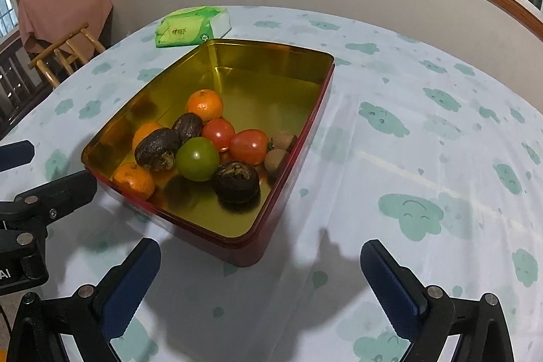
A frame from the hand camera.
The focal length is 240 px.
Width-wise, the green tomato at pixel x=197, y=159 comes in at 35 mm.
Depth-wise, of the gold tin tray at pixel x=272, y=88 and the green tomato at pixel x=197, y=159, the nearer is the green tomato.
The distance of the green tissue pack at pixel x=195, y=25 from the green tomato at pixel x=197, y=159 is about 313 mm.
